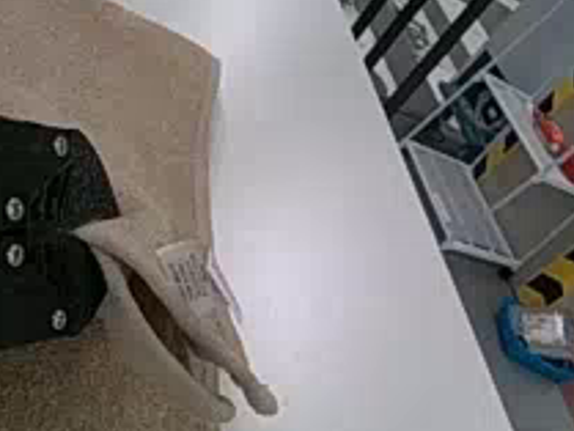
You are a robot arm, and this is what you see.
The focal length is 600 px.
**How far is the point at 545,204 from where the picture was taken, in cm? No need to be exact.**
approx. 229 centimetres

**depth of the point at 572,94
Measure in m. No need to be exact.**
approx. 2.33 metres

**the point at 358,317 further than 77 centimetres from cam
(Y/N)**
N

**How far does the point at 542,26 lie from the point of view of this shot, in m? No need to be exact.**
approx. 2.45 metres

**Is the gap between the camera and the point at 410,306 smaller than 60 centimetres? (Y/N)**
Y

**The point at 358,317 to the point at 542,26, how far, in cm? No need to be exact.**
approx. 245 centimetres

